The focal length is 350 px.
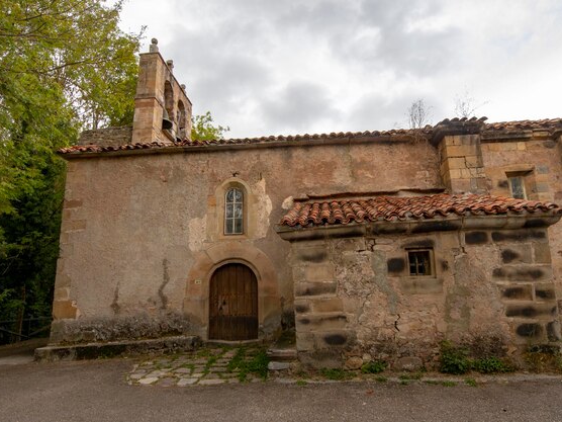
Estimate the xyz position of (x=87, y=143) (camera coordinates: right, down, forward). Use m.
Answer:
(-5.88, -2.06, 10.78)

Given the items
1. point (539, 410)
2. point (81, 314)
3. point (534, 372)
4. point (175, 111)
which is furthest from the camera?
point (175, 111)

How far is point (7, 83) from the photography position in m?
6.80

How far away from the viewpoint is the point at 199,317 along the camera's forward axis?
7.91 meters

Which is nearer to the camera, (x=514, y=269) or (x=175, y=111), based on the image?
(x=514, y=269)

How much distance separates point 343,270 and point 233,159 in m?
4.43

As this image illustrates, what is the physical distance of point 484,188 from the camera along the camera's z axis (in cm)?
764

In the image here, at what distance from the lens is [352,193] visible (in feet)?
26.5

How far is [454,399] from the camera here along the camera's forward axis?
163 inches

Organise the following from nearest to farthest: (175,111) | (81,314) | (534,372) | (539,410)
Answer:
(539,410) < (534,372) < (81,314) < (175,111)

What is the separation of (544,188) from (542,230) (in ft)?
13.2

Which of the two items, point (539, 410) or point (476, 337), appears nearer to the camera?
point (539, 410)

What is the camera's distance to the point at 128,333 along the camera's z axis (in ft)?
25.9

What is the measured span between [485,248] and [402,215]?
1.35m

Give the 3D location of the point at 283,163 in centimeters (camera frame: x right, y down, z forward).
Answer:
(7, -116, 852)

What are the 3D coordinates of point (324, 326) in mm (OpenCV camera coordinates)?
(671, 1752, 5293)

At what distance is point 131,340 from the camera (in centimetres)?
773

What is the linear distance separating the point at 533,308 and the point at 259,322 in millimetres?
5147

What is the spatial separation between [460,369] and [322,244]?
2.62 metres

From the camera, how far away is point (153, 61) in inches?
433

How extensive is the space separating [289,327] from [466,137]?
5874 millimetres

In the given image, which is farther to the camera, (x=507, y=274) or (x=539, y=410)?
(x=507, y=274)

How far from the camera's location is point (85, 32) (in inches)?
322
